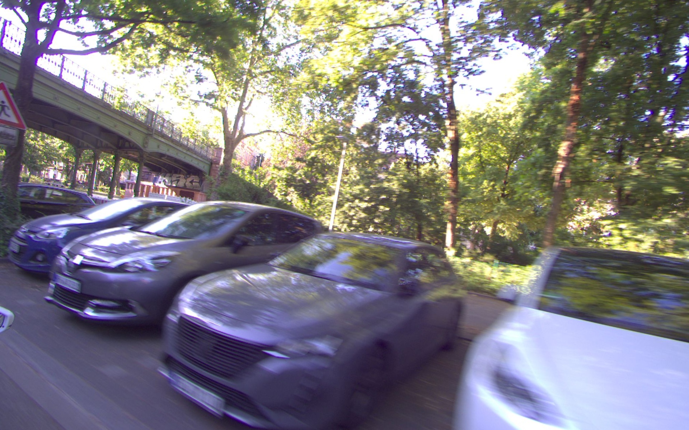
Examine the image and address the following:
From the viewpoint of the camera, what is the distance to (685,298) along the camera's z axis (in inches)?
130

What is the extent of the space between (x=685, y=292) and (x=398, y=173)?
12255 millimetres

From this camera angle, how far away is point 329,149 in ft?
57.7

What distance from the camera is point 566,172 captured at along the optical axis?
10.9 metres

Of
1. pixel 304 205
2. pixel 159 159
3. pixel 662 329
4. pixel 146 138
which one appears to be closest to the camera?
pixel 662 329

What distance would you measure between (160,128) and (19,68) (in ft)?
75.1

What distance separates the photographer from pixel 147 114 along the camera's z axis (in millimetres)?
25686

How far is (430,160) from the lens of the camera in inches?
683

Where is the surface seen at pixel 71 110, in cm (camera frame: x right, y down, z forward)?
(-1462, -586, 1887)

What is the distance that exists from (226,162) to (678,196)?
21.6 metres

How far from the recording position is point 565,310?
3575mm

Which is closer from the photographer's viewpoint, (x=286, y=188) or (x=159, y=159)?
(x=286, y=188)

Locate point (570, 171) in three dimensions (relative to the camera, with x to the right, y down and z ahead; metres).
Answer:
(8.39, -1.91, 13.23)

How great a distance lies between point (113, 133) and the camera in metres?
22.5

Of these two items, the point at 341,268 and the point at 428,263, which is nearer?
the point at 428,263

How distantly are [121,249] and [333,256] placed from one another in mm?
2511

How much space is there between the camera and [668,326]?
255 centimetres

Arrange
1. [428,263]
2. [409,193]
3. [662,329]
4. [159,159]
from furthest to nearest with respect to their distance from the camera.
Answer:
1. [159,159]
2. [409,193]
3. [428,263]
4. [662,329]

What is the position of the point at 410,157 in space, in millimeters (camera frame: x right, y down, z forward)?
(3327, -3335, 18346)

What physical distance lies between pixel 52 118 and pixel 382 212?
21.9 m

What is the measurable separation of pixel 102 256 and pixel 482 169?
28676 mm

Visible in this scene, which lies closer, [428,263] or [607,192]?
[428,263]

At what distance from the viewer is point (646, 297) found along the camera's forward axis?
4.01 m
